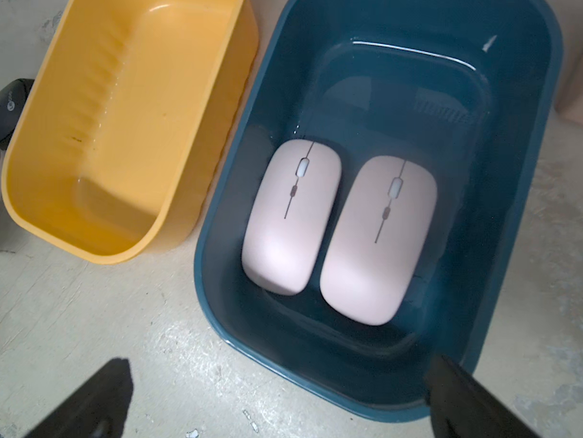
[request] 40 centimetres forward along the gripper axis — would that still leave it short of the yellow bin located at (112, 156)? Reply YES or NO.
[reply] NO.
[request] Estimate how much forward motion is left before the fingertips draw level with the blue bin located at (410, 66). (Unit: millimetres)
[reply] Around 211 millimetres.
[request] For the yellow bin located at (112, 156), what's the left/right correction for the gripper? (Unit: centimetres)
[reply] Left by 16.4 centimetres.
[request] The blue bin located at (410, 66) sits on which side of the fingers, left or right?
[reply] Right.
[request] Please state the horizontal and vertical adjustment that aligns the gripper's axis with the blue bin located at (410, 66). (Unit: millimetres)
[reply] Right by 102 millimetres, up by 63 millimetres.
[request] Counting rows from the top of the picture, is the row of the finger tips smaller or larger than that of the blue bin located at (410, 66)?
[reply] Larger.
